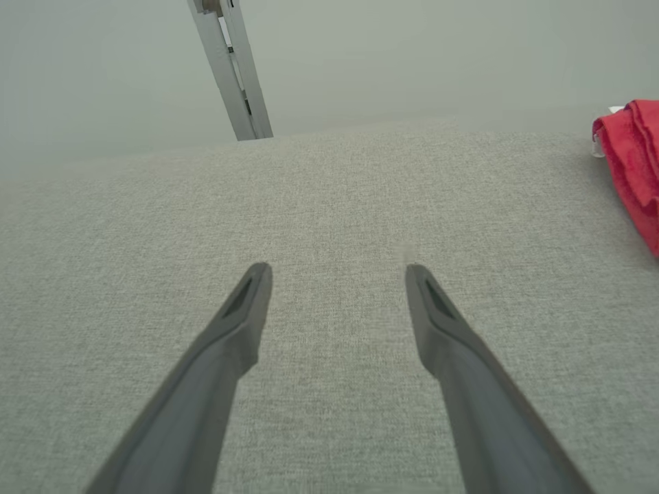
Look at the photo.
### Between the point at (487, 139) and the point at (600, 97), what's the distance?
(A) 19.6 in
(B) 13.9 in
(A) 19.6 in

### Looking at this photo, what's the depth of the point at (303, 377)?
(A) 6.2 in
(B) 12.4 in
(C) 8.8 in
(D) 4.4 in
(A) 6.2 in

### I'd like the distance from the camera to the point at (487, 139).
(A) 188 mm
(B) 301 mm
(B) 301 mm

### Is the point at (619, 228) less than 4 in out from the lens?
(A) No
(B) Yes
(A) No

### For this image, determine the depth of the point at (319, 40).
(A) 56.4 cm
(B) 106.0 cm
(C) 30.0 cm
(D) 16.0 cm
(A) 56.4 cm

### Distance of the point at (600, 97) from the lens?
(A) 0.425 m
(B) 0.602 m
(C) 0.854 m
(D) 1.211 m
(B) 0.602 m

